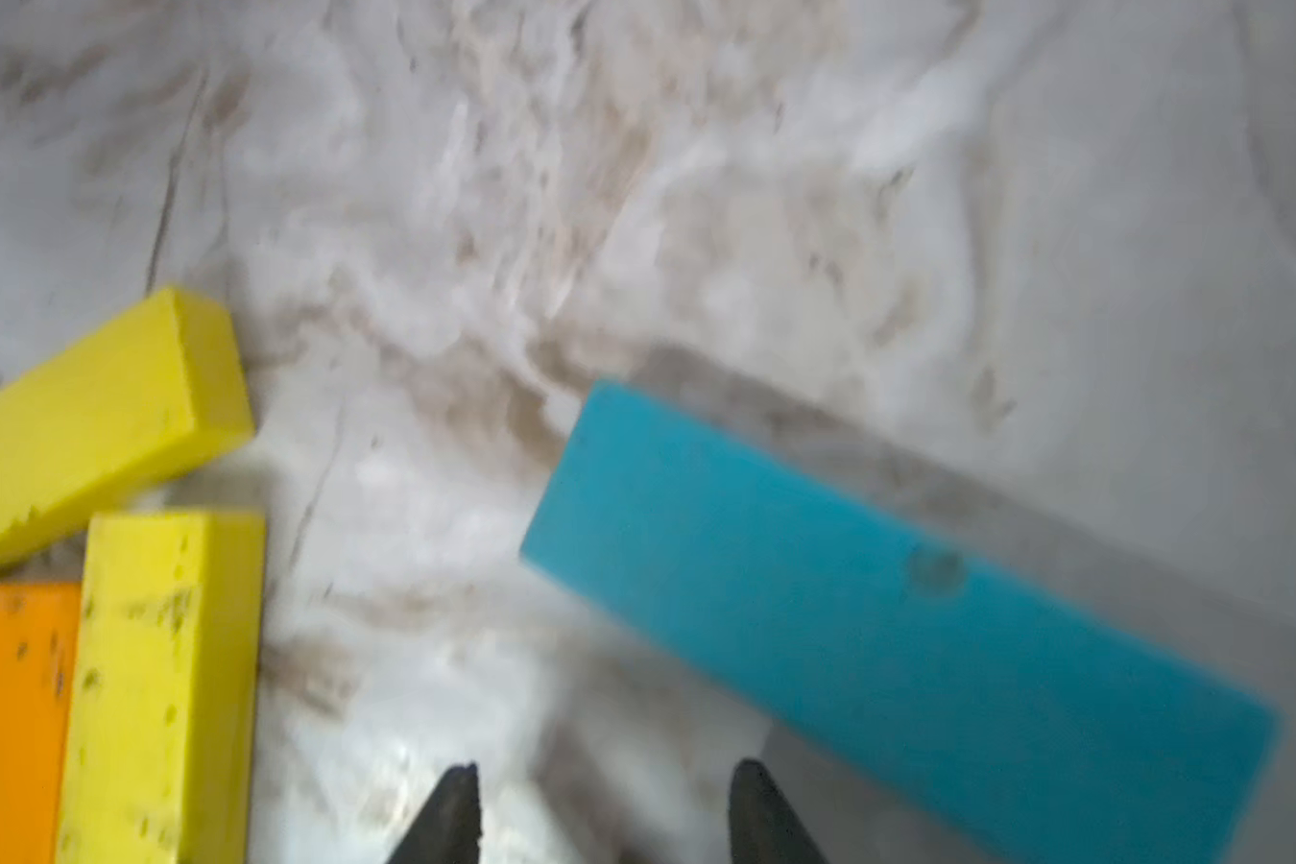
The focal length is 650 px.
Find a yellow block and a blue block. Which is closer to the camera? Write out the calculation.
Yellow block: at (129, 408), depth ≈ 12.5 cm
Blue block: at (1075, 744), depth ≈ 7.5 cm
Compare the depths: 7.5 < 12.5
Closer: blue block
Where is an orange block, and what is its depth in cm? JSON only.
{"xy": [7, 797], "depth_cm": 12.2}
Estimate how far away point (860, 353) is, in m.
0.102
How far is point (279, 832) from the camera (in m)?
0.119
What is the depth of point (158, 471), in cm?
13.0
